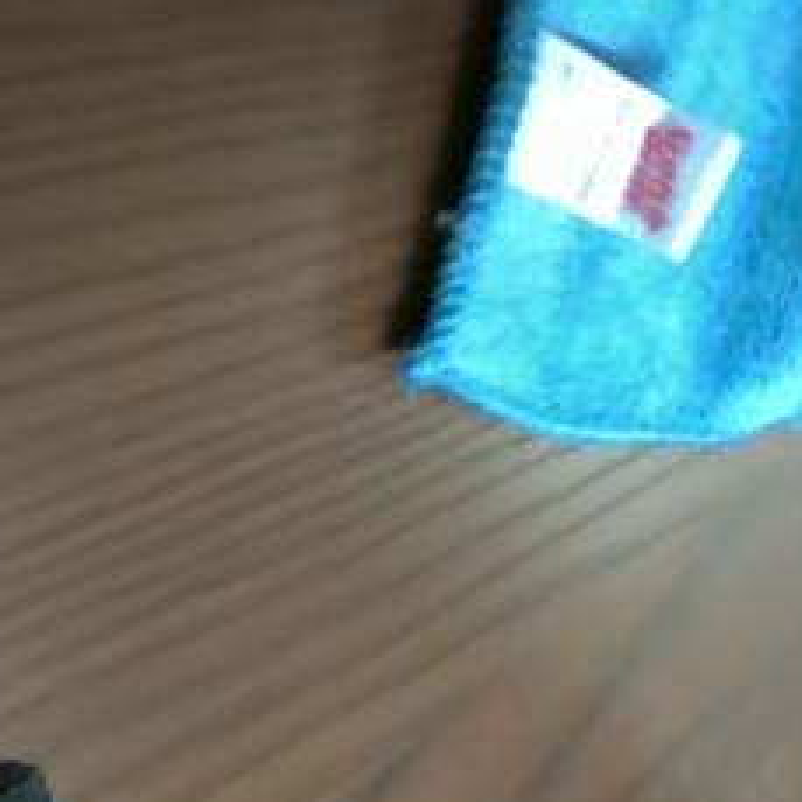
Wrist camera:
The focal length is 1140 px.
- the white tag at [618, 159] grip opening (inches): 0.8
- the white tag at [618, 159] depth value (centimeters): 16.8
